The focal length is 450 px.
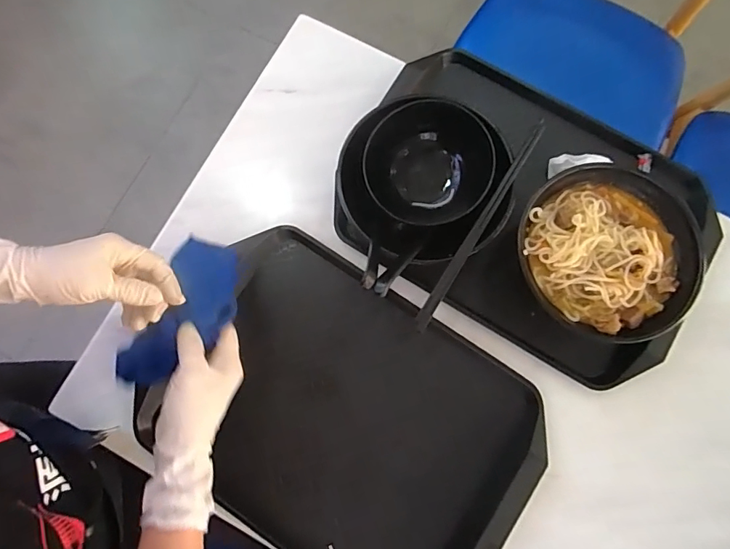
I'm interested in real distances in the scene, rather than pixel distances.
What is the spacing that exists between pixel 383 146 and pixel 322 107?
116 millimetres

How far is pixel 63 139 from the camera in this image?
4.505 feet

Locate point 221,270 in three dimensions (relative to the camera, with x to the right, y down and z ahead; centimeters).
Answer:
(-14.9, -0.5, 46.1)

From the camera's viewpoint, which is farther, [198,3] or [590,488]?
[198,3]

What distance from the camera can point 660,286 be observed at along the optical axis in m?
0.49

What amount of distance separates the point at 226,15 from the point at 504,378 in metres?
1.49

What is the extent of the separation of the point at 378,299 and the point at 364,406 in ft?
0.41

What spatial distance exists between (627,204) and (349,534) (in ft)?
1.58

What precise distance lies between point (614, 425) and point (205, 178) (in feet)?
1.87

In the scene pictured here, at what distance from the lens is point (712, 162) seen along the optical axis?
957 mm

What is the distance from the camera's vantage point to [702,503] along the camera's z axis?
1.656ft

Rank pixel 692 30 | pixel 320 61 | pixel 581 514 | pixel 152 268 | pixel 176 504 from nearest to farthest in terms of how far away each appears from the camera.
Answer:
pixel 176 504 < pixel 152 268 < pixel 581 514 < pixel 320 61 < pixel 692 30

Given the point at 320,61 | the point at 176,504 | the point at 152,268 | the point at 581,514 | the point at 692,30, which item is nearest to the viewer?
the point at 176,504

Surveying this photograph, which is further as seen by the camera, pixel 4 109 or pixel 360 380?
pixel 4 109

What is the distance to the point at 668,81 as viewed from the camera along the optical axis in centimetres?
90.4

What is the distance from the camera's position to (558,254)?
1.588ft

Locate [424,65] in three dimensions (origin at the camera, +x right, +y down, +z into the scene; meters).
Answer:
(0.075, -0.264, 0.563)

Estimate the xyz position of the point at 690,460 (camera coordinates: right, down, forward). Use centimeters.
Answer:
(35.9, 20.5, 50.7)

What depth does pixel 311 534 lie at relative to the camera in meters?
0.50

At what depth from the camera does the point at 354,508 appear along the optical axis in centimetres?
50.7

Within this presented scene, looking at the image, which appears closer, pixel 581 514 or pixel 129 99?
pixel 581 514

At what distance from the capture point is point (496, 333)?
53.8cm

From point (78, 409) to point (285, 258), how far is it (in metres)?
0.29
